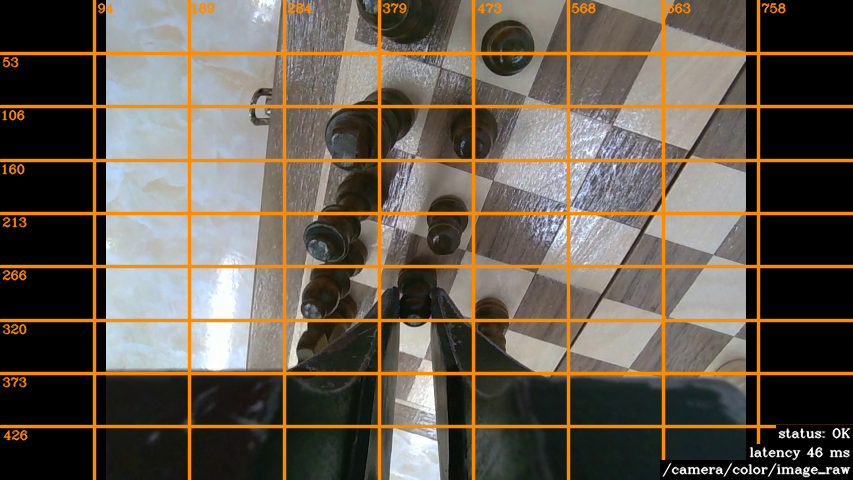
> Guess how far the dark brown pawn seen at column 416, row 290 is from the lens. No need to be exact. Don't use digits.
One hundred forty-four millimetres
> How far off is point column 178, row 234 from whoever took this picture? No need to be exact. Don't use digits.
Two hundred one millimetres
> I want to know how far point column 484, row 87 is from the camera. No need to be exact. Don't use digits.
One hundred twenty-nine millimetres
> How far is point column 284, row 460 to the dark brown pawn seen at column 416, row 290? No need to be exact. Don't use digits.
One hundred twelve millimetres
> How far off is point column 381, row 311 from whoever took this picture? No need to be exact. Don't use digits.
One hundred sixteen millimetres
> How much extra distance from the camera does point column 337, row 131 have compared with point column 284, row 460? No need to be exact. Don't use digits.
Fifty-five millimetres
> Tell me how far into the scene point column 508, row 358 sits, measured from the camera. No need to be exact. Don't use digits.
Eighty-five millimetres
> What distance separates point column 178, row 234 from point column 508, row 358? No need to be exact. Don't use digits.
One hundred eighty-nine millimetres
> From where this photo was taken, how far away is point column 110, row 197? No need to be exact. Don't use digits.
One hundred ninety-five millimetres
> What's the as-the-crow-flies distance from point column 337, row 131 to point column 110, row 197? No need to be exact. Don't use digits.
One hundred seventy-six millimetres
